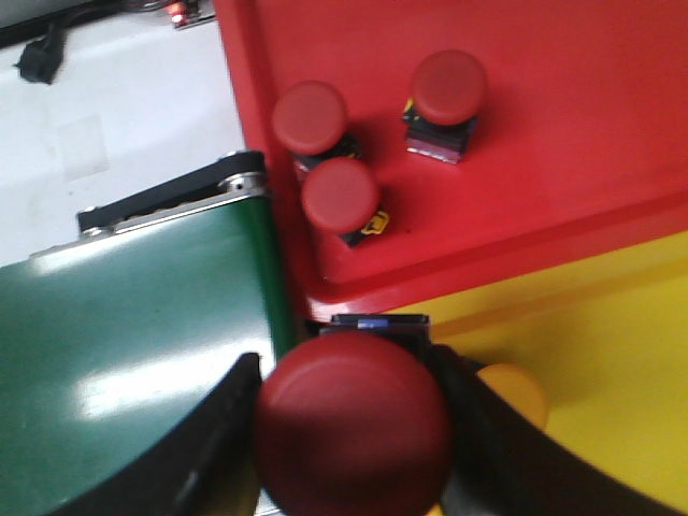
Operator: The red button located at 449,81: how wide? Reply in plain English.
Robot: I'd put it at 3.6 cm.
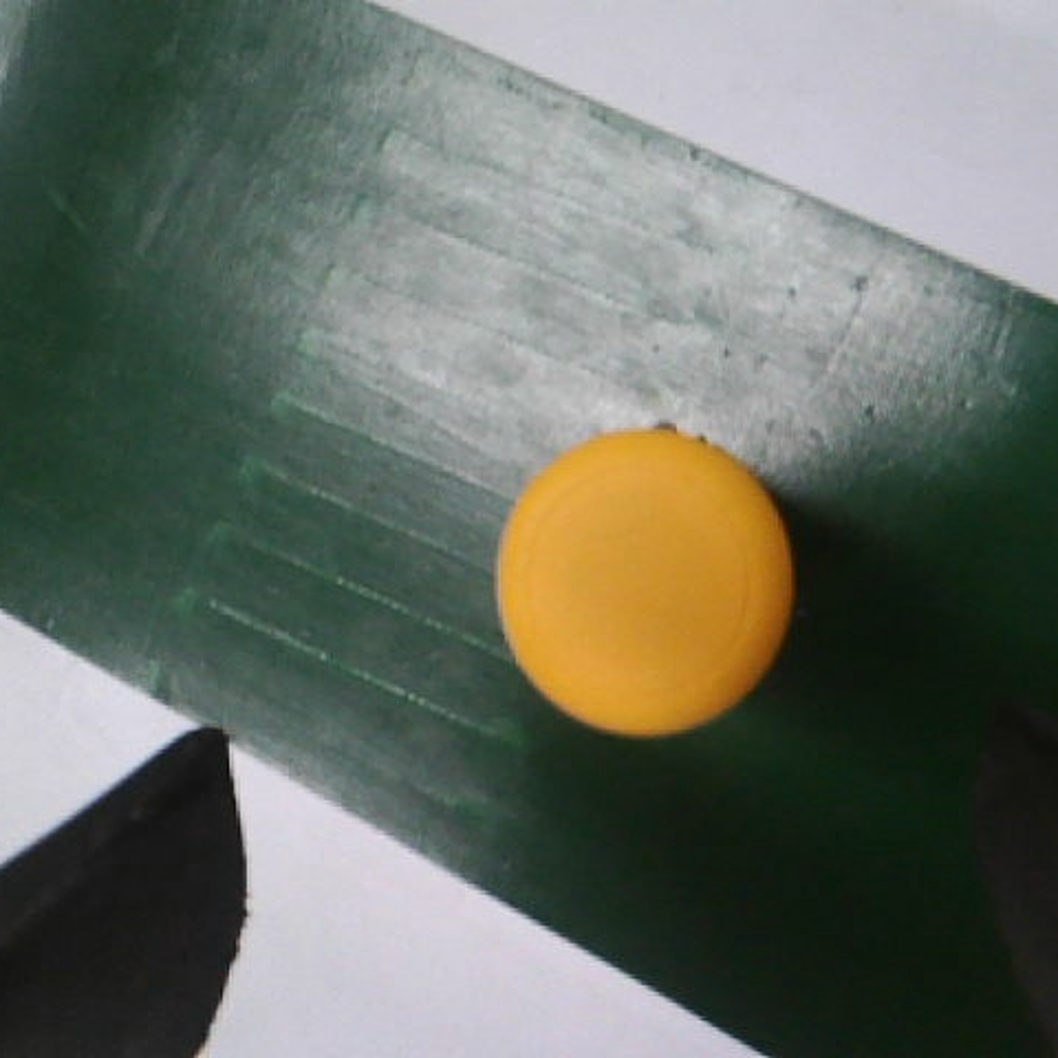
Operator: The yellow button located at 642,552: how wide? Reply in plain English.
Robot: I'd put it at 4.0 cm.
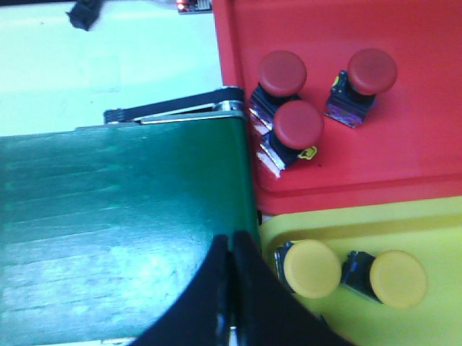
Operator: The yellow cap located at 312,264: how wide? Reply in plain English.
Robot: I'd put it at 3.8 cm.
